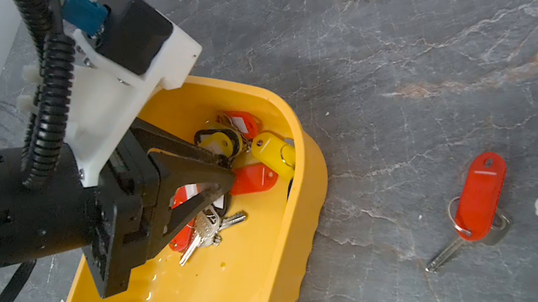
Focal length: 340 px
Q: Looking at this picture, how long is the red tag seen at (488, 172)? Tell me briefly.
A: In real life, the red tag seen at (488, 172) is about 0.049 m long.
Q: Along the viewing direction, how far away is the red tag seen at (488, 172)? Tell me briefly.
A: Looking through the camera, the red tag seen at (488, 172) is about 0.194 m away.
